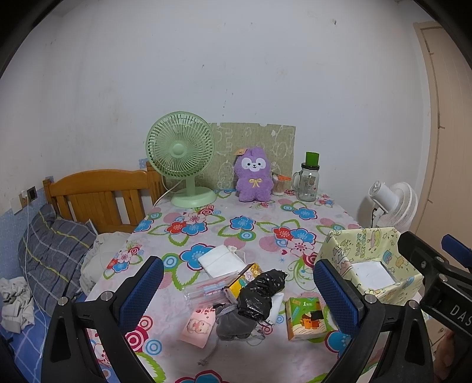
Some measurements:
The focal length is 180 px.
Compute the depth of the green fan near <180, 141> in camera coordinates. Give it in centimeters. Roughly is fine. 48 cm.
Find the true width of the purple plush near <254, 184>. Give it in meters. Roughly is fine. 0.13 m.
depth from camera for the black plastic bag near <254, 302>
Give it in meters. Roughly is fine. 0.22 m.
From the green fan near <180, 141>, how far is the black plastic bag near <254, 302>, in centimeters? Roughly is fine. 45 cm.
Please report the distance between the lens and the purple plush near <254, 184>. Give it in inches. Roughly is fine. 25 in.
